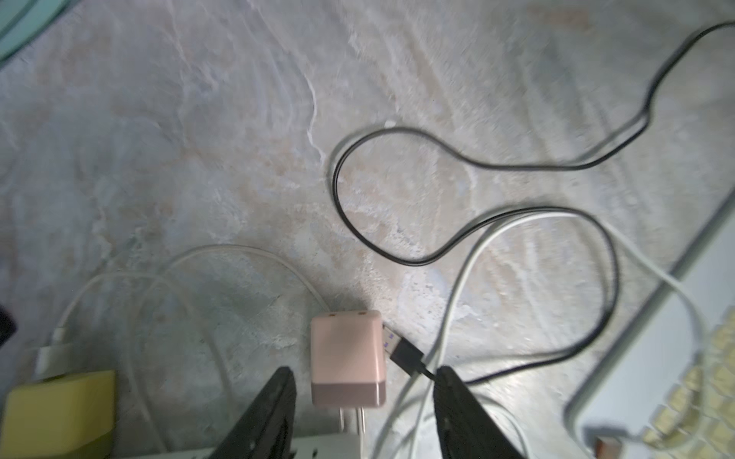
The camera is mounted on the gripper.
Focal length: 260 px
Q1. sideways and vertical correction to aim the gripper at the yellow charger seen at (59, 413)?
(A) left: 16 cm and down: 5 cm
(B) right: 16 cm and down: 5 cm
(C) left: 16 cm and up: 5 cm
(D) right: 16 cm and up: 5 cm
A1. (A) left: 16 cm and down: 5 cm

